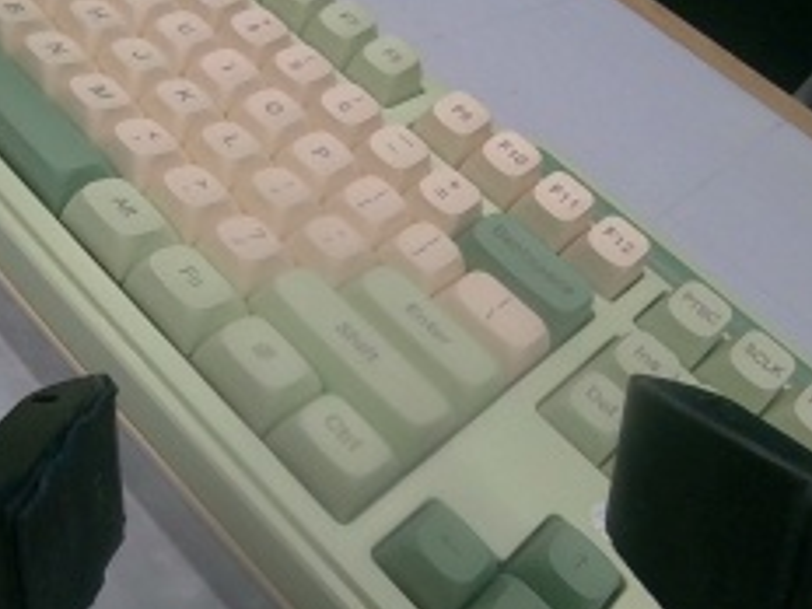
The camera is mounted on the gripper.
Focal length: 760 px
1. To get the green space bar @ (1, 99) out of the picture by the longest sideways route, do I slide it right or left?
right
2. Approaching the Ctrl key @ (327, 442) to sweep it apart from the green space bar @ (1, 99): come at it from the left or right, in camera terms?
left
